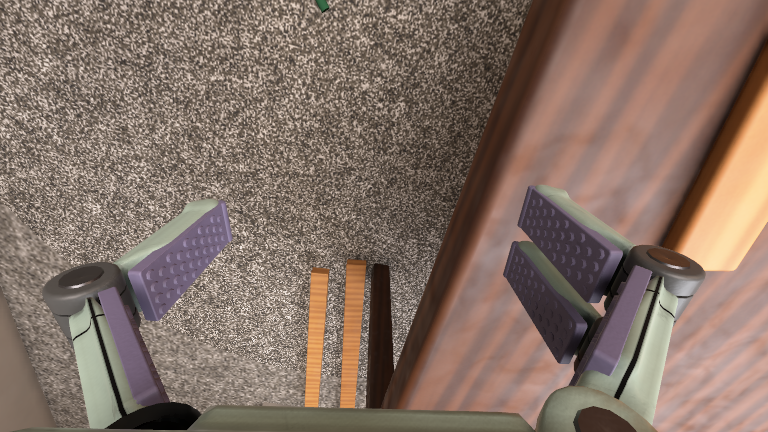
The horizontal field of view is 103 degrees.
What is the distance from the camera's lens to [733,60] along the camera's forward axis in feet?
0.492

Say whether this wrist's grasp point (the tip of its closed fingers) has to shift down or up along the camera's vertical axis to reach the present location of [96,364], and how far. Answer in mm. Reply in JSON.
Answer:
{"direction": "down", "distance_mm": 25}

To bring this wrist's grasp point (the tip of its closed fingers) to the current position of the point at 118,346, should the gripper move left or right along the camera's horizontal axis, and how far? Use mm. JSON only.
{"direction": "left", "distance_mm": 49}

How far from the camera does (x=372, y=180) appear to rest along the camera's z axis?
999mm

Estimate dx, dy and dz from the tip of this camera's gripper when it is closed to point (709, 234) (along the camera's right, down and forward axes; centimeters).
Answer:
(19.4, 0.7, 4.9)

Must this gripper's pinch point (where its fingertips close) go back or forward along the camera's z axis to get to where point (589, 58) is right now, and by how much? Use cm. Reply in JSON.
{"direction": "forward", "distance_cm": 1.9}

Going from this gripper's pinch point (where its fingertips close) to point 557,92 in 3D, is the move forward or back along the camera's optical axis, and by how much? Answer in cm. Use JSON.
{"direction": "forward", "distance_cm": 2.5}

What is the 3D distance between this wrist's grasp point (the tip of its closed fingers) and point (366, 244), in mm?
984

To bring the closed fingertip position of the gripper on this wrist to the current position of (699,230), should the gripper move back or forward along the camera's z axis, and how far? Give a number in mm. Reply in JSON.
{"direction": "forward", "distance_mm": 47}

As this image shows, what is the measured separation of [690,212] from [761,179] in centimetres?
3.3

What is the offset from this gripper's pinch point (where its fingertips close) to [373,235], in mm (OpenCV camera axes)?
(-33, 65, 961)

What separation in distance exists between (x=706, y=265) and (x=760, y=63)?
0.113 m

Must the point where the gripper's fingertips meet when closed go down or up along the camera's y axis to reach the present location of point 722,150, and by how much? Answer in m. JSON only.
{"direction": "up", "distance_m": 0.039}

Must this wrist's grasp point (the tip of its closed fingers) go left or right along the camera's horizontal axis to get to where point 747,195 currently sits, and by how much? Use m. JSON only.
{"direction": "right", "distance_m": 0.204}

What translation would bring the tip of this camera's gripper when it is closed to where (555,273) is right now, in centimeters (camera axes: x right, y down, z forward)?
(6.7, 1.7, -1.8)

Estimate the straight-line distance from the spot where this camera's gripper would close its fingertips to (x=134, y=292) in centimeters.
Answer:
8.2

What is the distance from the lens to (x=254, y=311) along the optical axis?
4.082 ft

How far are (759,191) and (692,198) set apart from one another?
0.029m

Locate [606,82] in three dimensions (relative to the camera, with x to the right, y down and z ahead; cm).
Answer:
(11.2, -6.7, 15.4)

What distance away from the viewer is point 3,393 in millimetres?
1269
